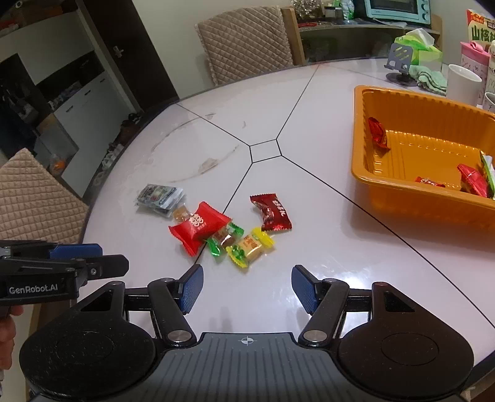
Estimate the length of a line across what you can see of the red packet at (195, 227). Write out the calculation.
Physical span ≈ 5.6 cm
Endpoints: (181, 241), (214, 209)
Apparent span = √((214 - 181)² + (241 - 209)²) = 46 px
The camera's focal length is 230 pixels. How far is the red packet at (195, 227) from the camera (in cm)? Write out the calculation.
Depth = focal length × physical span / apparent span = 230 × 5.6 / 46 = 28.0 cm
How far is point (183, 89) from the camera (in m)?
1.328
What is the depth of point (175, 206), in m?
0.328
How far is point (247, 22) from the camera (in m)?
0.848
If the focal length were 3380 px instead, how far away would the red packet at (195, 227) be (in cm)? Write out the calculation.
Depth = focal length × physical span / apparent span = 3380 × 5.6 / 46 = 411.5 cm
